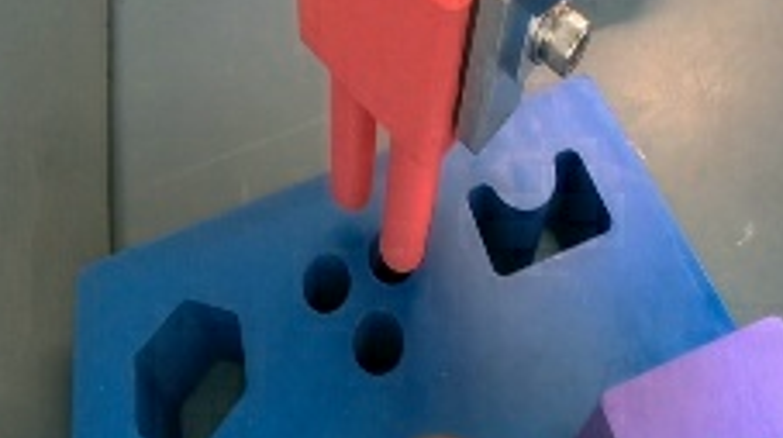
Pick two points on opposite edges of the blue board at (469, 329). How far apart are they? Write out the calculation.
Physical size ≈ 23.9 cm
Edges: (77, 329), (729, 329)
Apparent size = 729 - 77 = 652 px
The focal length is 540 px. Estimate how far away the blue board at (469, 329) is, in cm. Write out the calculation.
Distance = focal length × physical size / apparent size = 540 × 23.9 / 652 = 19.8 cm
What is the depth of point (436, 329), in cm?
19.6
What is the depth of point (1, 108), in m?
0.259
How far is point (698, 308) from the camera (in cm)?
19.3
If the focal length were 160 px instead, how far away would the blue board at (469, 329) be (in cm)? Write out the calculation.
Distance = focal length × physical size / apparent size = 160 × 23.9 / 652 = 5.9 cm
